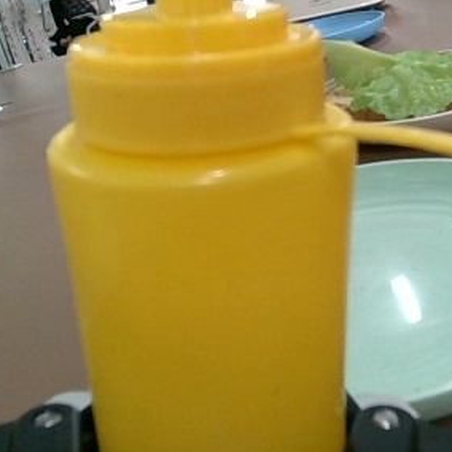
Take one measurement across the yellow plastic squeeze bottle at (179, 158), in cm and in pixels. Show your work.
True span ≈ 4.4 cm
Opposite edges: (50, 158), (355, 158)
Span in pixels = 355 - 50 = 305 px
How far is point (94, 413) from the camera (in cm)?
10.1
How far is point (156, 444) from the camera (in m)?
0.093
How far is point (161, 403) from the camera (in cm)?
9.0
